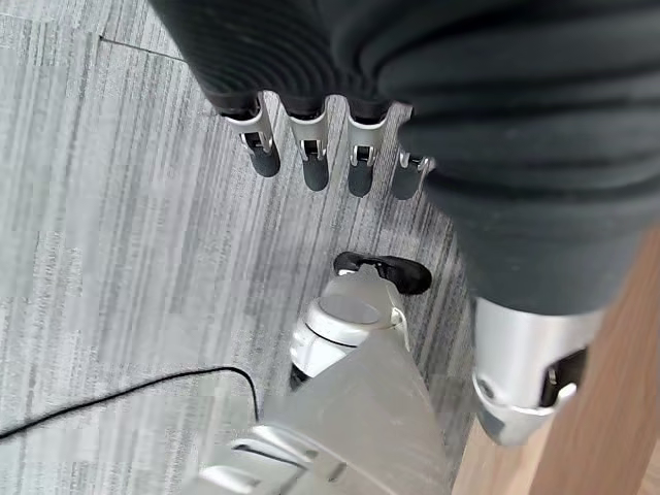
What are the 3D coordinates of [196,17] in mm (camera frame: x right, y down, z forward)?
(-30, -53, 70)

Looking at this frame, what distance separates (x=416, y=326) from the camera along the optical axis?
25.14 inches

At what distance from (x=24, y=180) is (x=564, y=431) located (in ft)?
3.486

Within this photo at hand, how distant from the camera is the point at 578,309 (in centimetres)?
6.2

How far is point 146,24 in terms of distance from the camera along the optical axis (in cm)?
54.9

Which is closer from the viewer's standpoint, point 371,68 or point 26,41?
point 371,68

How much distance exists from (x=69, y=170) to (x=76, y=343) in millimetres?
311

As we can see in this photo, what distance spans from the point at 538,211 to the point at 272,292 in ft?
1.913

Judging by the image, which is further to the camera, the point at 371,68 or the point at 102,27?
the point at 102,27

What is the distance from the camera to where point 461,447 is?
67.7 centimetres

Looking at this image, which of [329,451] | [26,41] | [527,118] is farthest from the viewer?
[26,41]

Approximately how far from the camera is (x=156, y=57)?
556mm

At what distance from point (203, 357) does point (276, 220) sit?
0.967 feet

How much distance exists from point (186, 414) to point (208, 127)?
0.534 metres

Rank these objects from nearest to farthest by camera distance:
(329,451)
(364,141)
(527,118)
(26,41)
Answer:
1. (527,118)
2. (329,451)
3. (364,141)
4. (26,41)

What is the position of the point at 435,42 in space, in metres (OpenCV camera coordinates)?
(0.015, -0.035, 0.052)

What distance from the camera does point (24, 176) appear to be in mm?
561

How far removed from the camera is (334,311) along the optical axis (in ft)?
0.996

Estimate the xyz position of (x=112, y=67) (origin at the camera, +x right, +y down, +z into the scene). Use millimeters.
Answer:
(-381, -336, 553)

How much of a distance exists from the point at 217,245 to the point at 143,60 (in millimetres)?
334

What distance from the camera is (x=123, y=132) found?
566 mm

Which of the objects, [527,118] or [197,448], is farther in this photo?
[197,448]

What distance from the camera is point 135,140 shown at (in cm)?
56.8
